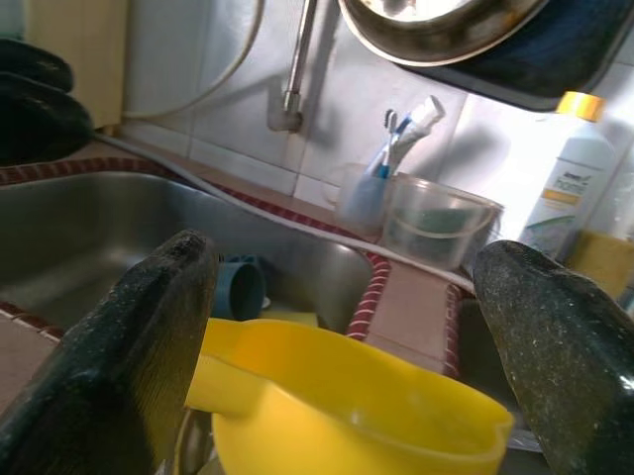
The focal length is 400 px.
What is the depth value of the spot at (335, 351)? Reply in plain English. It's roughly 20.9cm from the lens.
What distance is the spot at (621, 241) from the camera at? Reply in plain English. About 46.4cm from the camera.
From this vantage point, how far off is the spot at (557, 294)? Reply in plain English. Estimated at 7.2cm.
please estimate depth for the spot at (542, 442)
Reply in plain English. Roughly 7.4cm from the viewpoint.
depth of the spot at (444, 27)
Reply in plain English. The camera is 42.4cm from the spot at (444, 27).
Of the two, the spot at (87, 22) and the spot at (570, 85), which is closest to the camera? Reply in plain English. Pretty sure it's the spot at (570, 85).
